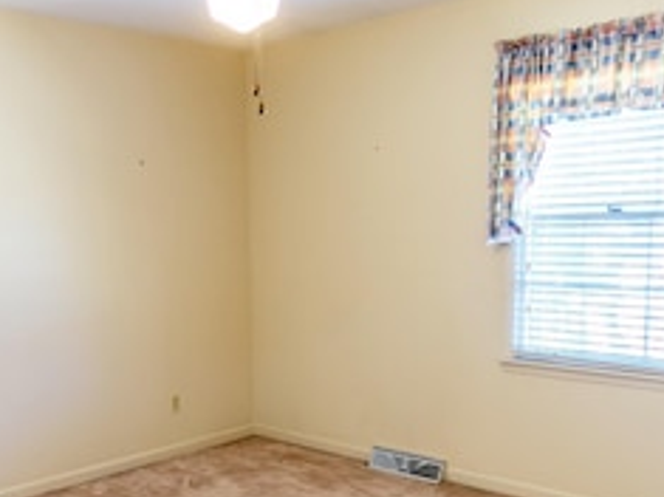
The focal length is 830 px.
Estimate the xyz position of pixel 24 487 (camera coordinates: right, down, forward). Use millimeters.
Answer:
(-1600, 1237, 4011)

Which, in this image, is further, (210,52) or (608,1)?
(210,52)

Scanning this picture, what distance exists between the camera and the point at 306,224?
495 centimetres

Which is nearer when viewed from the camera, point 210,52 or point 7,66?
point 7,66

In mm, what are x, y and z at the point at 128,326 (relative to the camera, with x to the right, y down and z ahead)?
(-1162, 447, 4555)

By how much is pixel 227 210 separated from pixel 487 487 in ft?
7.32

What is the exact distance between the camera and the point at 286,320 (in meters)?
5.09

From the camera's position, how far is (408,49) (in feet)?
14.6

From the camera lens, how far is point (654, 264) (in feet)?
12.3

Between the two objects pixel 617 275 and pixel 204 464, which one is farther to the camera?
pixel 204 464

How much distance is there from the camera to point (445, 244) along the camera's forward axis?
4.36m

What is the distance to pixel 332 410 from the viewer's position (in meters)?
4.89

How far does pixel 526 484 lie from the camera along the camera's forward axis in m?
4.12

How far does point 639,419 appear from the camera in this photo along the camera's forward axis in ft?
12.5

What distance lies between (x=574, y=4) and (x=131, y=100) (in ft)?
7.41

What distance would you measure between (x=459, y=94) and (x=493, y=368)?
137 centimetres

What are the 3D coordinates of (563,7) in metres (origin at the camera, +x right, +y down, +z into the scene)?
(0.99, -1.04, 3.94)

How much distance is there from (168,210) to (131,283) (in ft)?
1.61

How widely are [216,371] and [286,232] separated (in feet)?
3.17

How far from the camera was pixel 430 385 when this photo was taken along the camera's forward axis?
14.6 feet

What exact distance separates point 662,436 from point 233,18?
8.62 feet
